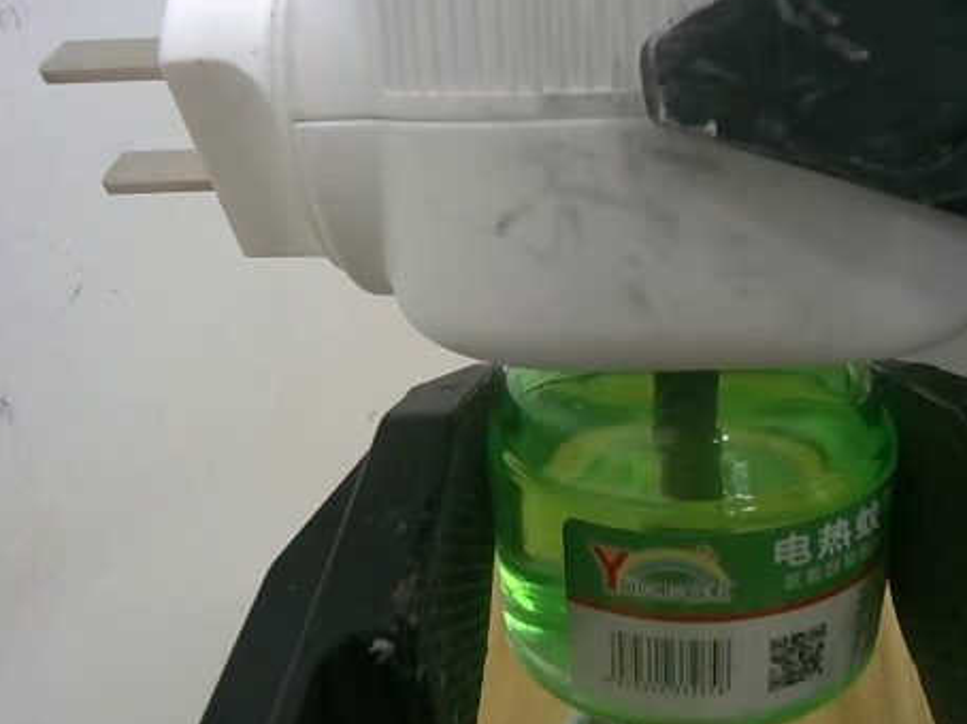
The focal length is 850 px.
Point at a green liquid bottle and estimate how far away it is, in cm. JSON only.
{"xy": [684, 535], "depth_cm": 6.9}
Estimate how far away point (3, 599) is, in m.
0.190
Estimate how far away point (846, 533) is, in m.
0.071
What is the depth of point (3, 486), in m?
0.188
